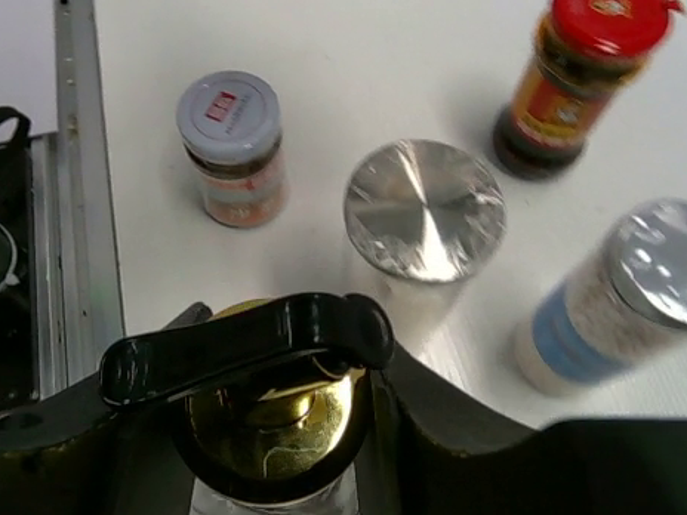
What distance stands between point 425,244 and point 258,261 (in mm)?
185

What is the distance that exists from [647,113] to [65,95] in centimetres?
47.0

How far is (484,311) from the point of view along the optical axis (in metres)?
0.394

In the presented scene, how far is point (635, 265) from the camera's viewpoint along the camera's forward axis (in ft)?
0.812

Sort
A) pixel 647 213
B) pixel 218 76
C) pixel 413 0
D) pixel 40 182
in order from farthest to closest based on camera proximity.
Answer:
pixel 413 0
pixel 40 182
pixel 218 76
pixel 647 213

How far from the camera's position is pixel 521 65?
48.4cm

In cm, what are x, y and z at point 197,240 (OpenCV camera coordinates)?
(-10.4, -1.2, 40.7)

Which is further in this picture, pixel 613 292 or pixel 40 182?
pixel 40 182

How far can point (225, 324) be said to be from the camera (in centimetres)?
9.0

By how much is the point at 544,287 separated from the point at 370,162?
0.200 m

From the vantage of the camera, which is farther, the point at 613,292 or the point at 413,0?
the point at 413,0

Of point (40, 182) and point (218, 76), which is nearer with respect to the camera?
point (218, 76)

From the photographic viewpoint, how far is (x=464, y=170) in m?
0.257

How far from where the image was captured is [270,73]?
0.473m

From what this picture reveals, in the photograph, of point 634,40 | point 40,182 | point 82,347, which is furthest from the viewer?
point 40,182

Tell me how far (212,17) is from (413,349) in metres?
0.338

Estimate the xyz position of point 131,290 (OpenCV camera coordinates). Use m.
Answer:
(-0.146, 0.023, 0.389)

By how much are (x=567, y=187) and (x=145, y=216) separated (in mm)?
310

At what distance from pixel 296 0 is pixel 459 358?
13.41 inches

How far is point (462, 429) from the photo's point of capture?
0.074 meters

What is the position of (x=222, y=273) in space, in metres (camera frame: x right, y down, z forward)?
(-0.084, 0.011, 0.397)

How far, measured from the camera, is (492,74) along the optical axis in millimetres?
479

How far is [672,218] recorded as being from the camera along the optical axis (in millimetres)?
257
